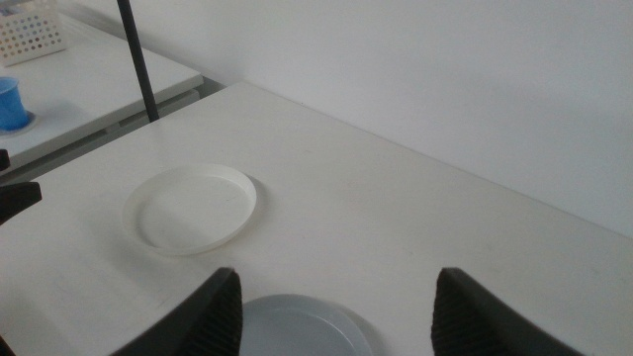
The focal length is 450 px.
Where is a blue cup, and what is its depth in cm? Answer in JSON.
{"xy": [10, 104], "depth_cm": 78.5}
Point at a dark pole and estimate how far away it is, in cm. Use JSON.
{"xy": [138, 59], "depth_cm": 78.3}
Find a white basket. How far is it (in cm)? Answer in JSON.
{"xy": [29, 36], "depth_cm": 101.8}
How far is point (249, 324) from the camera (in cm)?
49.4
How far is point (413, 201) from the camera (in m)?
0.651
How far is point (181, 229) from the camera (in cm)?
60.9
